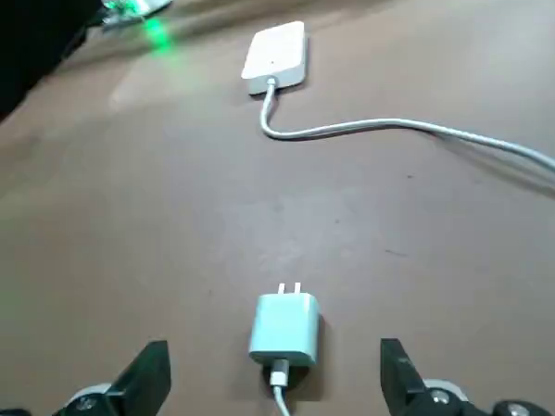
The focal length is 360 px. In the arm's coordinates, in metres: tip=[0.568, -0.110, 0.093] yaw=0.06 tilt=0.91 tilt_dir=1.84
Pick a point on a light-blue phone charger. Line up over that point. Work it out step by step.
Light-blue phone charger: at (283, 326)
Spot straight below the gripper: (324, 406)
Error right in the picture: about -0.018 m
Error up in the picture: about 0.043 m
Picture right, in the arm's axes = (cos(yaw), sin(yaw)) = (cos(0.06), sin(0.06)) = (0.998, 0.060)
Picture up, in the arm's axes = (-sin(yaw), cos(yaw)) = (-0.060, 0.998)
Move = error right * picture right + error up * picture up = -0.018 * (0.998, 0.060) + 0.043 * (-0.060, 0.998) = (-0.021, 0.042) m
New position = tip + move = (0.568, -0.110) + (-0.021, 0.042) = (0.547, -0.068) m
Length of the move = sqrt((-0.021)^2 + 0.042^2) = 0.047 m
Already lined up (within 0.02 m)? 0.047 >= 0.02, so no
